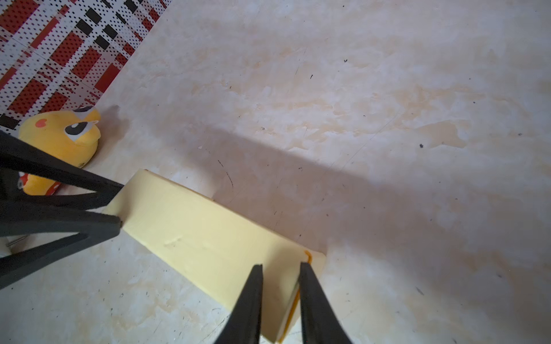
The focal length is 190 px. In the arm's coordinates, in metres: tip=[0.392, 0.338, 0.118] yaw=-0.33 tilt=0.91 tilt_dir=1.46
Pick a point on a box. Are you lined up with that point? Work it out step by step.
Box: at (203, 232)
Going straight down, the gripper lands at: (278, 279)
Gap right in the image ≈ -0.049 m
Gap up in the image ≈ 0.022 m
Image right, in the arm's axes = (cos(yaw), sin(yaw)) = (cos(-0.33), sin(-0.33)) = (0.946, -0.324)
Image up, in the arm's axes = (-sin(yaw), cos(yaw)) = (0.324, 0.946)
Move = gap right × image right + gap up × image up = -0.049 × (0.946, -0.324) + 0.022 × (0.324, 0.946) = (-0.039, 0.037) m
Goal = tip + move = (0.392, 0.338) + (-0.039, 0.037) = (0.353, 0.375) m
Distance to move = √((-0.039)² + 0.037²) = 0.054 m
Lined up (within 0.02 m)? 0.054 ≥ 0.02, so no
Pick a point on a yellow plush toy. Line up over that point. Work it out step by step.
Yellow plush toy: at (59, 139)
Going straight down, the gripper lands at: (278, 279)
Gap right in the image ≈ -0.356 m
Gap up in the image ≈ 0.162 m
Image right, in the arm's axes = (cos(yaw), sin(yaw)) = (cos(-0.33), sin(-0.33)) = (0.946, -0.324)
Image up, in the arm's axes = (-sin(yaw), cos(yaw)) = (0.324, 0.946)
Move = gap right × image right + gap up × image up = -0.356 × (0.946, -0.324) + 0.162 × (0.324, 0.946) = (-0.284, 0.269) m
Goal = tip + move = (0.392, 0.338) + (-0.284, 0.269) = (0.108, 0.607) m
Distance to move = √((-0.284)² + 0.269²) = 0.391 m
Lined up already (within 0.02 m)? 0.391 ≥ 0.02, so no
